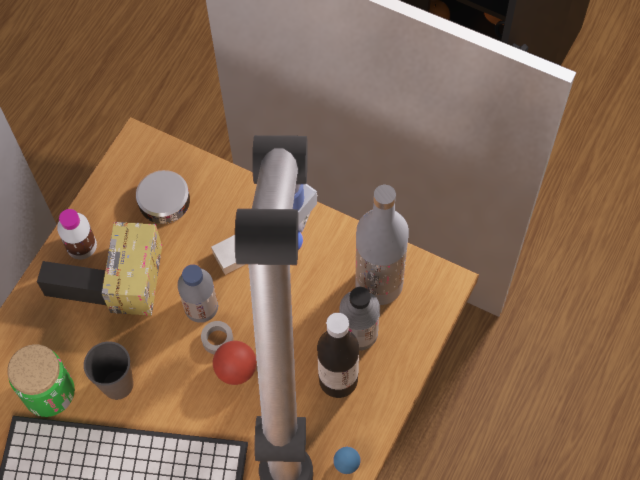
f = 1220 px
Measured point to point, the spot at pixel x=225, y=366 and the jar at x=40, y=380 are 0.3 m apart.
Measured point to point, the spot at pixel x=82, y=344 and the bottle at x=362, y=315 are 0.4 m apart.
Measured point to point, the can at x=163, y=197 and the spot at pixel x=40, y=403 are 0.4 m apart.
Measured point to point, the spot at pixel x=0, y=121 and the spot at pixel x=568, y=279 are 1.3 m apart.
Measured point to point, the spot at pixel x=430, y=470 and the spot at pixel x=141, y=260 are 1.0 m apart.
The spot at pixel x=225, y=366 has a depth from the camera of 1.8 m.
